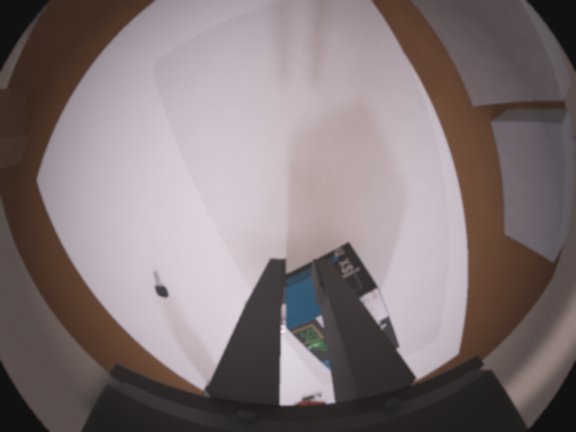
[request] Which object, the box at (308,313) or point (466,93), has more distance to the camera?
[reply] Point (466,93) is farther.
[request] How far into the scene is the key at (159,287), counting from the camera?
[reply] Close to 8.2in.
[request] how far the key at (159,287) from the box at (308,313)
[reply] About 7.7in, straight-line.
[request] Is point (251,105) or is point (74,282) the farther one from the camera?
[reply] Point (74,282) is the more distant one.
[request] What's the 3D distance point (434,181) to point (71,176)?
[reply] Around 18.7in, point to point.
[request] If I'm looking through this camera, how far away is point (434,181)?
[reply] Maybe 6.8in.
